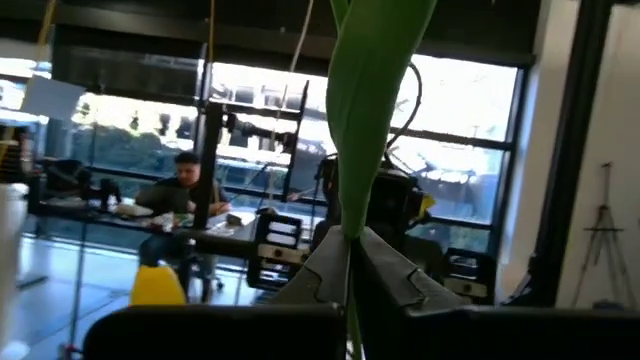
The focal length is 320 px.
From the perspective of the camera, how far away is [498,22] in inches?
121.30

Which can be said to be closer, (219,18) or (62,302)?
(62,302)

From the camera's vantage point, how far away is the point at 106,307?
2.230m

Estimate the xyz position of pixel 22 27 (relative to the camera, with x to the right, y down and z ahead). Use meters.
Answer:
(-2.812, -1.457, 3.011)

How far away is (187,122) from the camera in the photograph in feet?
10.652

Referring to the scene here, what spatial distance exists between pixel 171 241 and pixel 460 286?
2.450m

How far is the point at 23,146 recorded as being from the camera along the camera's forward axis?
1796mm

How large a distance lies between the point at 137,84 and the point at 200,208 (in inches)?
111.64

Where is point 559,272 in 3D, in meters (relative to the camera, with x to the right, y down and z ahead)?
(0.392, 0.148, 0.531)

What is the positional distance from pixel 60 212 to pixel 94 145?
69.55 inches

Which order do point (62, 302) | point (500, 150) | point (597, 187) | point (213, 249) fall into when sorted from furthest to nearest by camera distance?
point (500, 150)
point (597, 187)
point (62, 302)
point (213, 249)

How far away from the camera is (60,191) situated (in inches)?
84.72

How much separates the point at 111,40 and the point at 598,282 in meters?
5.269

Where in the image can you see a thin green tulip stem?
(352,150)

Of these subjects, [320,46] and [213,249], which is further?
[320,46]

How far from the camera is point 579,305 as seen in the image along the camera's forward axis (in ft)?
9.998

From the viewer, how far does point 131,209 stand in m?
2.023

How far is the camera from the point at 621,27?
2.862 metres
